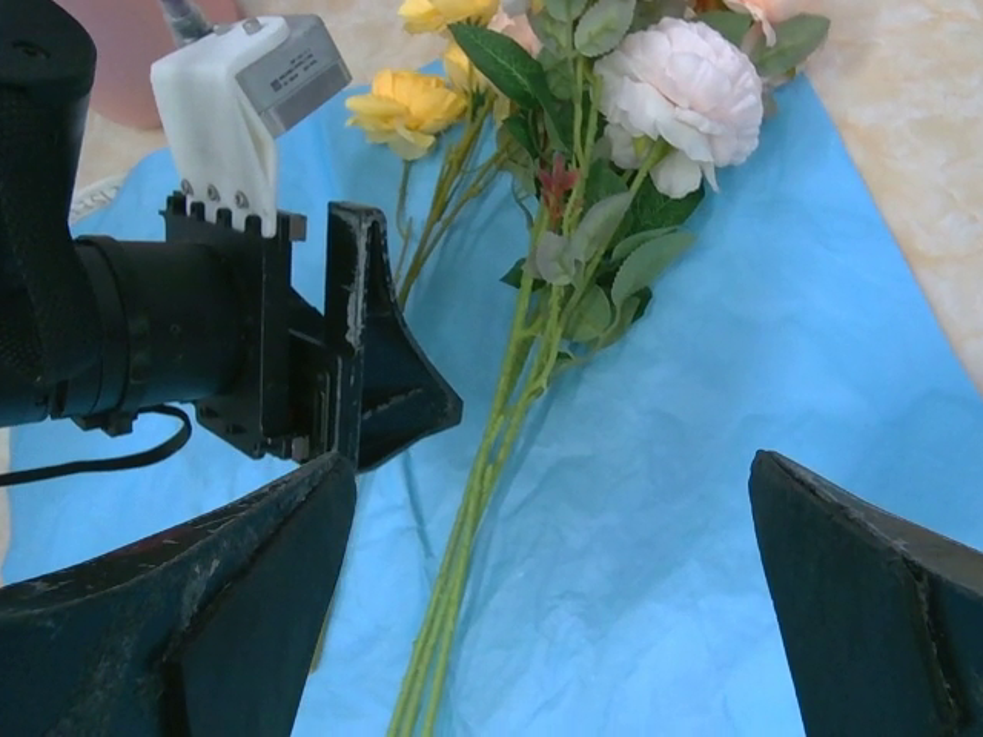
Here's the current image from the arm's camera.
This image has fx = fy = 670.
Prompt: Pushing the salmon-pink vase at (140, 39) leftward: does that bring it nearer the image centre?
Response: No.

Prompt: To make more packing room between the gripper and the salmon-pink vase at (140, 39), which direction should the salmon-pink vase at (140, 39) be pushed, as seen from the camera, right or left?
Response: Left.

